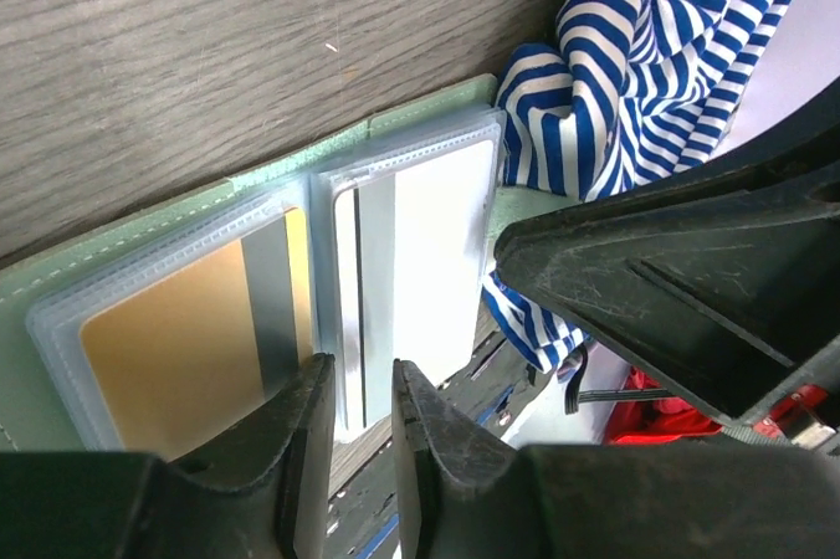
right shift needed to reach the tan-gold credit card?
Answer: no
right shift needed to reach the blue-and-white striped cloth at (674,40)?
Answer: yes
Would the hand remain short of the blue-and-white striped cloth following a 20 centimeters forward move along its axis?
Answer: no
